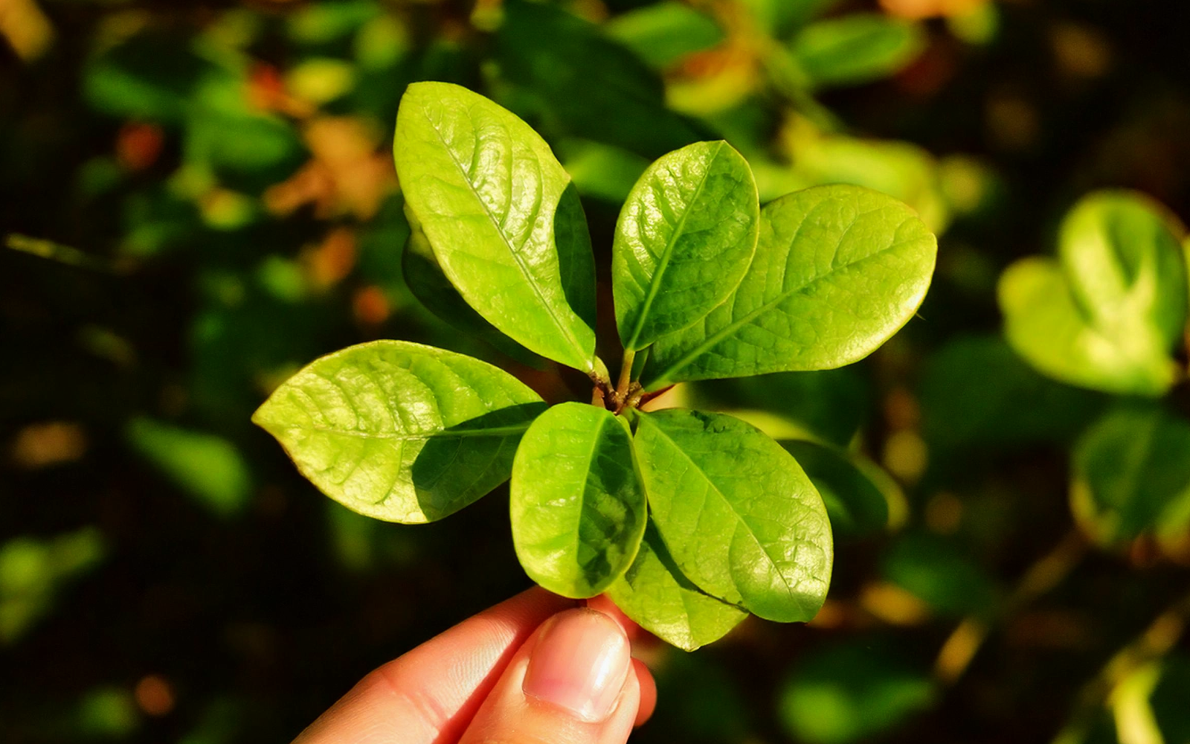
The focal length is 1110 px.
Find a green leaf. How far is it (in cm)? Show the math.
Location: (400, 428)
Endpoints: (253, 419), (523, 431)
Span in pixels = √((523 − 253)² + (431 − 419)²) = 270 px
True span ≈ 3.3 cm
Distance from the camera = focal length × true span ÷ span in pixels = 1110 × 3.3 ÷ 270 = 13.6 cm
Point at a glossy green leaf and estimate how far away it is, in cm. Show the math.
Location: (500, 218)
Endpoints: (419, 85), (588, 370)
Span in pixels = √((588 − 419)² + (370 − 85)²) = 331 px
True span ≈ 4.0 cm
Distance from the camera = focal length × true span ÷ span in pixels = 1110 × 4.0 ÷ 331 = 13.4 cm
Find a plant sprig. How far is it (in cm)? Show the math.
Location: (672, 325)
Endpoints: (291, 378), (892, 335)
Span in pixels = √((892 − 291)² + (378 − 335)²) = 603 px
True span ≈ 7.3 cm
Distance from the camera = focal length × true span ÷ span in pixels = 1110 × 7.3 ÷ 603 = 13.4 cm
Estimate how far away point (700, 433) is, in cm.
13.9
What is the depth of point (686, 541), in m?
0.132
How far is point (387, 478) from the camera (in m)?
0.132
